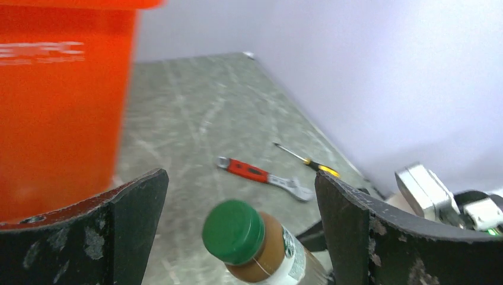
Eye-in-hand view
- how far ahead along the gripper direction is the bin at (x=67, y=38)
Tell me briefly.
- Looks like 11.7 cm.
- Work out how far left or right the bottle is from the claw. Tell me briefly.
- Roughly 1.6 cm to the right for the bottle.
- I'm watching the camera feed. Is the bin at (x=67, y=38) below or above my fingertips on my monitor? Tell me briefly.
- In the photo, the bin at (x=67, y=38) is above the fingertips.
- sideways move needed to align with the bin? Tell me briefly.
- For the bin: 14.6 cm to the left.
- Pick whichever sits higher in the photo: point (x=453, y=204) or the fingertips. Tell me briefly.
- The fingertips are higher in the photo.
